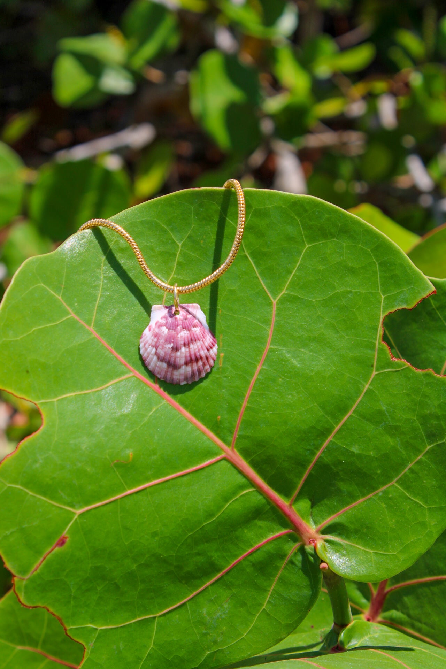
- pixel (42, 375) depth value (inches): 8
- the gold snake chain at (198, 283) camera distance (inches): 8
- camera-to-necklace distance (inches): 8
